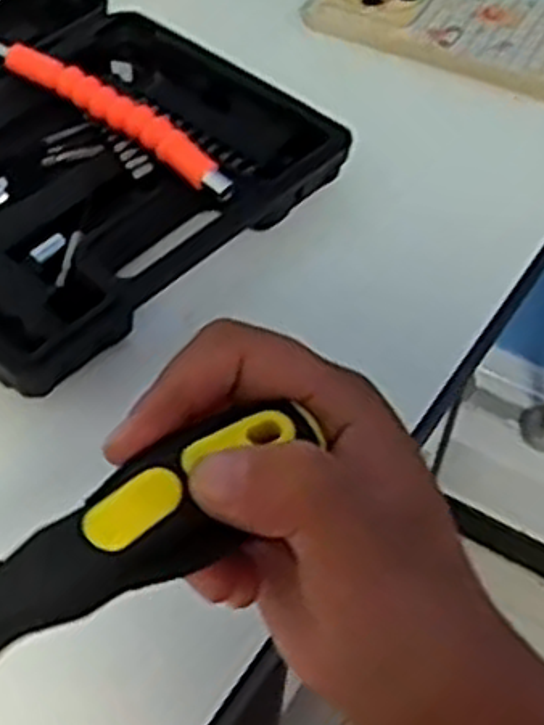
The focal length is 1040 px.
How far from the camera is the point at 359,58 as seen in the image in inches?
24.16

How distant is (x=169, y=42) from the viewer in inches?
22.07

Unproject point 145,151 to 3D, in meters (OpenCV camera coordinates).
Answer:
(-0.061, -0.101, 0.497)

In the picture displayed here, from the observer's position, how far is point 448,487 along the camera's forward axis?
125.8 centimetres

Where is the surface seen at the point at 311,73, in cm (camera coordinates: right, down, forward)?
(2.2, -17.5, 64.1)

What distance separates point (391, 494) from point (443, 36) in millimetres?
405

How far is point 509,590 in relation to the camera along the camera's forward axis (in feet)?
4.14

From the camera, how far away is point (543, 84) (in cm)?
58.1

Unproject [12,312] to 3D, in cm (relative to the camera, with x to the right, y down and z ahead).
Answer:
(-11.3, -2.2, 44.1)

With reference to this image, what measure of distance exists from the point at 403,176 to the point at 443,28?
101 mm

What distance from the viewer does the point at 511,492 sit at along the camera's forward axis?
4.016 feet

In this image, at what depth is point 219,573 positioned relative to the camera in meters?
0.27

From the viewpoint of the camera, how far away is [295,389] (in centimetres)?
25.9

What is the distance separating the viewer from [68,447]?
0.43 meters
